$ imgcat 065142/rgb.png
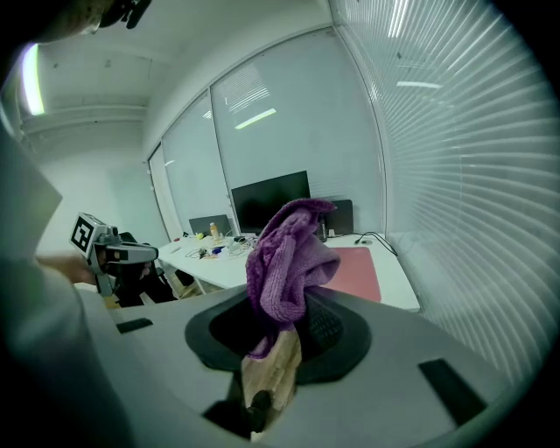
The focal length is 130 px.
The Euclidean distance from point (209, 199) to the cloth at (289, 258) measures 1509 mm.
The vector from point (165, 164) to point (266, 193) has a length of 2013 mm.
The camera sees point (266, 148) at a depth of 941 mm.
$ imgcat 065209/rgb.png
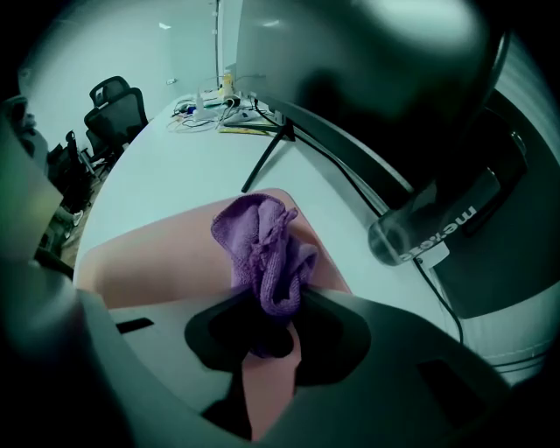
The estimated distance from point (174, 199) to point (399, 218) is 316 mm.
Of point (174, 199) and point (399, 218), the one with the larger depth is point (174, 199).
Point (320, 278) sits 138 mm from the camera.
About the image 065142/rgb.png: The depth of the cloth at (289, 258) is 87 mm.
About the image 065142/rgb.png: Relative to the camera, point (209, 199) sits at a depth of 1342 mm.
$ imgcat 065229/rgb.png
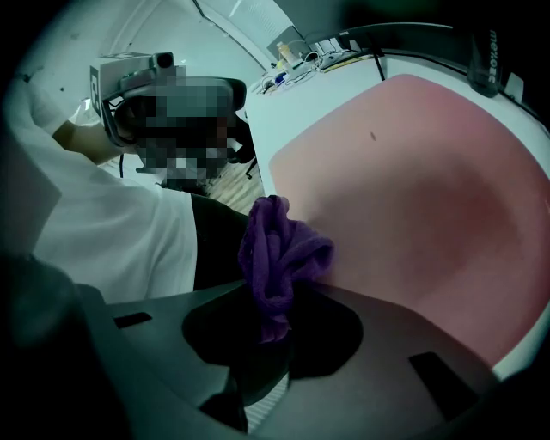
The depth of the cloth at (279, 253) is 96 mm.
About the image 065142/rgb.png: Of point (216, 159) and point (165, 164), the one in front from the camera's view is point (216, 159).
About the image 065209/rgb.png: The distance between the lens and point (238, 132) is 322 mm.
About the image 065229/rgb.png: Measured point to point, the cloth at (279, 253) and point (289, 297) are 32 mm apart.
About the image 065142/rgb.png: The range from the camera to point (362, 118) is 636 mm.
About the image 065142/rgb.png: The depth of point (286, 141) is 873 mm.
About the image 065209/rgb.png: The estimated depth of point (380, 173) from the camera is 61 mm.
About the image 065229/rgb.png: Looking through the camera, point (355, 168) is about 155 mm away.
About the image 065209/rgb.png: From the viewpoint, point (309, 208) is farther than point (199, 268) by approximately 66 mm.
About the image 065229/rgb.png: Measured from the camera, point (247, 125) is 1094 mm away.
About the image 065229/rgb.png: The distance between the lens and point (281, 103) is 395 mm.
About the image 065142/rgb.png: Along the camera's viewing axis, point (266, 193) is 856 mm out.
